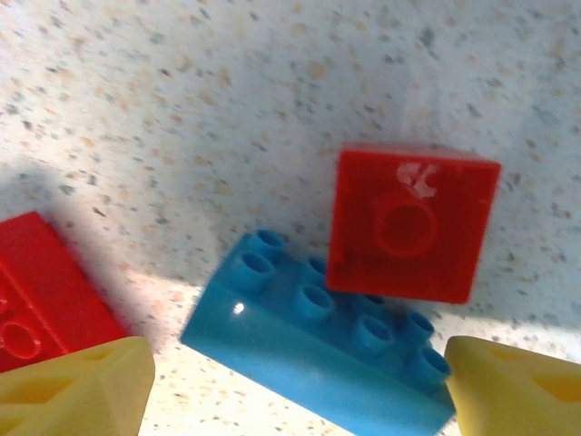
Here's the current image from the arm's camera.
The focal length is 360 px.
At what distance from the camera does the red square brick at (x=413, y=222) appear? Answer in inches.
The red square brick at (x=413, y=222) appears at a camera distance of 3.0in.

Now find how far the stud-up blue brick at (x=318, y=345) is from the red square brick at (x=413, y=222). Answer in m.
The distance of the red square brick at (x=413, y=222) from the stud-up blue brick at (x=318, y=345) is about 0.034m.

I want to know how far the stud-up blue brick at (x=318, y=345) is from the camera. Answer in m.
The stud-up blue brick at (x=318, y=345) sits 0.078m from the camera.

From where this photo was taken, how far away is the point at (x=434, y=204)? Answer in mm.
Along the camera's viewing axis, the point at (x=434, y=204) is 73mm out.

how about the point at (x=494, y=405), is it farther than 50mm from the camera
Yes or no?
Yes.

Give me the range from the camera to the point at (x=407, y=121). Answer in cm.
The camera sees the point at (x=407, y=121) at a depth of 9.0cm.

